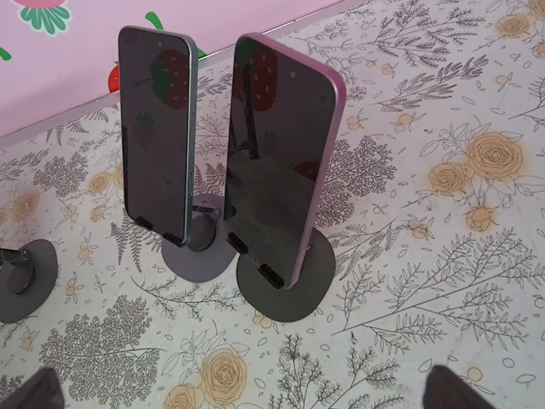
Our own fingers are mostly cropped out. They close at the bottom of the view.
Prompt: How much up or down, in tool terms, separates the jaws' aim from the black phone near (x=158, y=56)? Reply in plain English.
Response: Around 4.3 centimeters up, I think.

Prompt: What distance lies between the grey phone stand near (x=287, y=305) and the tips of the gripper? Reply in plain English.
Response: The gap is 22.2 centimeters.

Prompt: Estimate how much forward motion is left before the fingertips draw level with the black phone near (x=158, y=56). Reply in plain English.
Response: Roughly 19.7 centimeters ahead of the tips.

Prompt: how much to nudge the hand left or right for the black phone near (x=158, y=56)
Reply in plain English.
Response: Probably 5.3 centimeters left.

